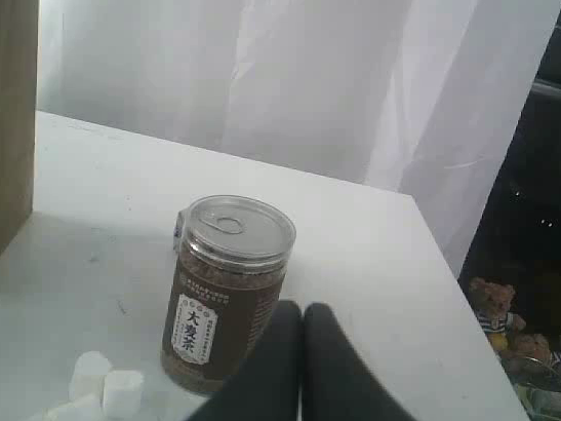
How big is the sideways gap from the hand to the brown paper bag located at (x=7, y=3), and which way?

Something like 203 mm left.

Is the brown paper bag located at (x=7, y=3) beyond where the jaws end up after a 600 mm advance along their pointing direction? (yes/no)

No

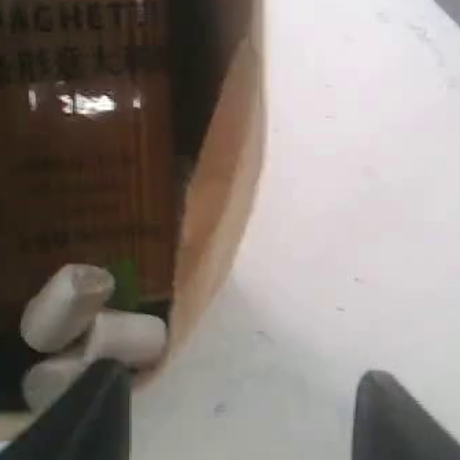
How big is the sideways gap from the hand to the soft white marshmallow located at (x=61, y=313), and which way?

Something like 66 mm left.

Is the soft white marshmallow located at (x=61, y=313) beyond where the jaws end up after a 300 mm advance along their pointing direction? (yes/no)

No

